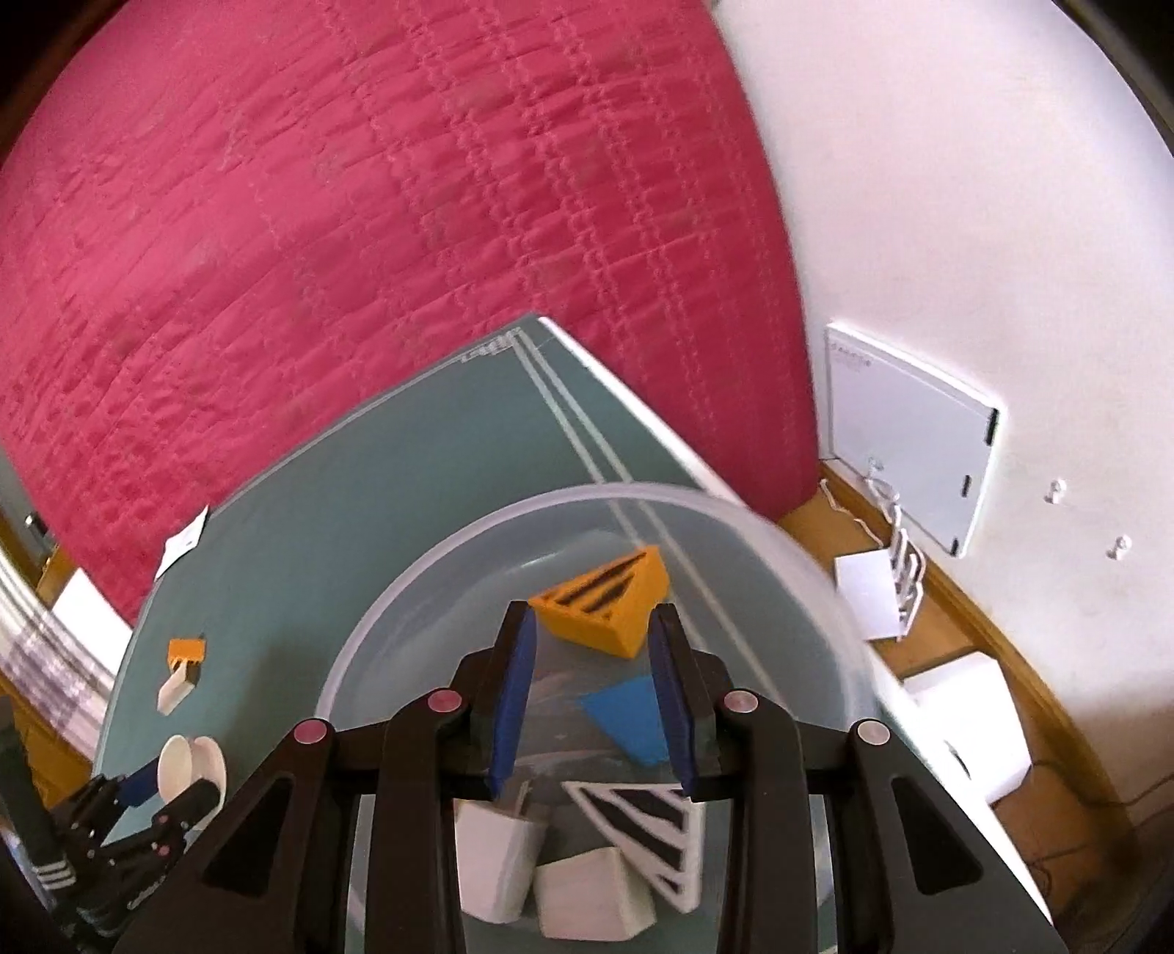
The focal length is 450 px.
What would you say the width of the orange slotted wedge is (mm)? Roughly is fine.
52

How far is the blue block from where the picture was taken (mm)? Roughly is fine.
145

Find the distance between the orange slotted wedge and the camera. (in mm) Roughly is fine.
169

